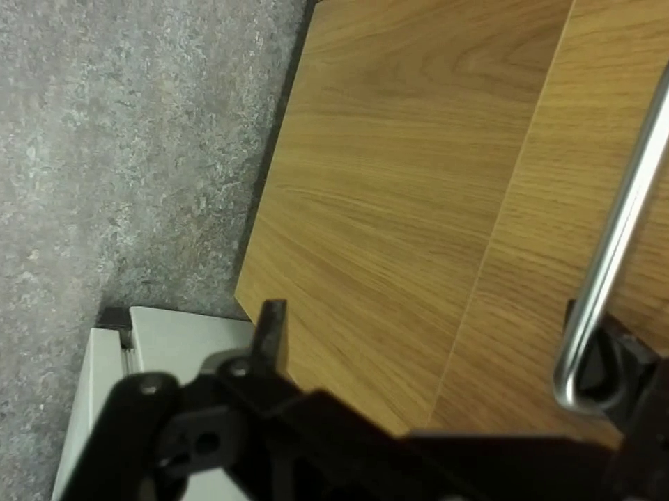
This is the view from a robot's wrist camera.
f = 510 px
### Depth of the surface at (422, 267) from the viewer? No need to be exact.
around 38 cm

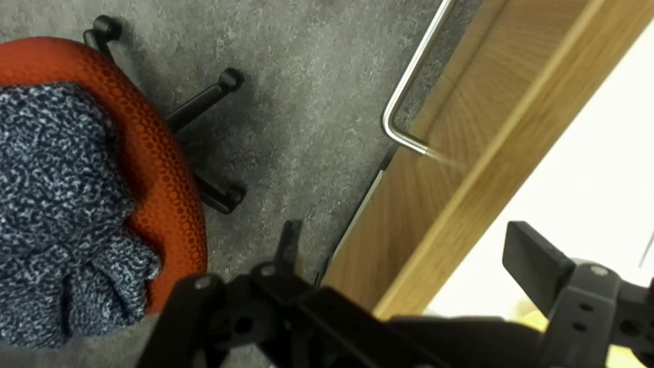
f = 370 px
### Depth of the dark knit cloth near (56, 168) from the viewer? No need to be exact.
around 50 cm

